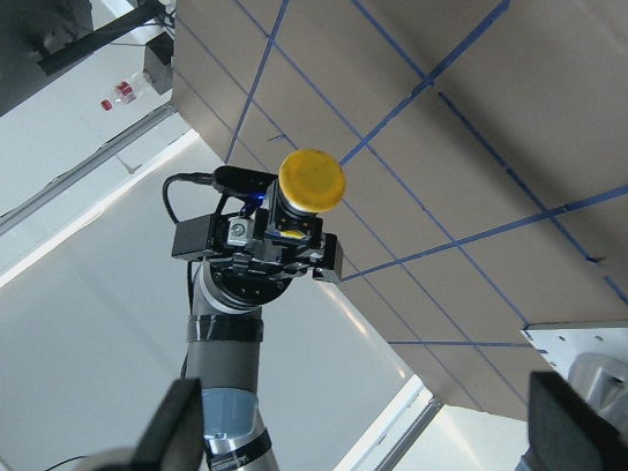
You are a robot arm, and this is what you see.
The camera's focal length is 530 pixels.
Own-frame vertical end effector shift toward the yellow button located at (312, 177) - Up.
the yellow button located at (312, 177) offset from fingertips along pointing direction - 16.3 cm.
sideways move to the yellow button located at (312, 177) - Left 1.9 cm.
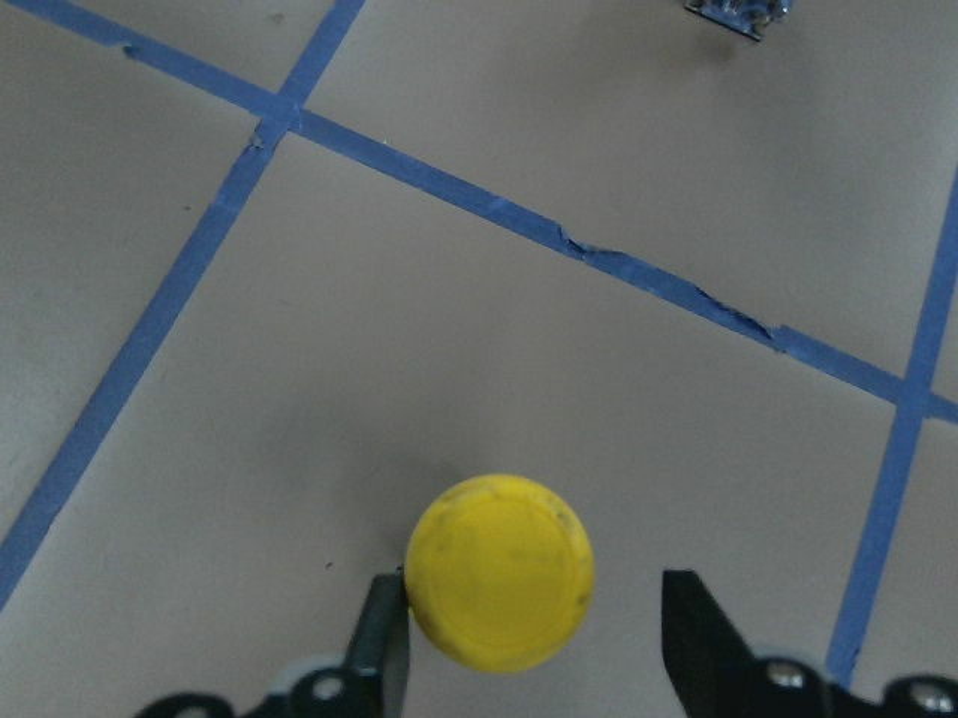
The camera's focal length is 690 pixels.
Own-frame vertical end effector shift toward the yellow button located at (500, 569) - Up.
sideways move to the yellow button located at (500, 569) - Left 0.8 cm.
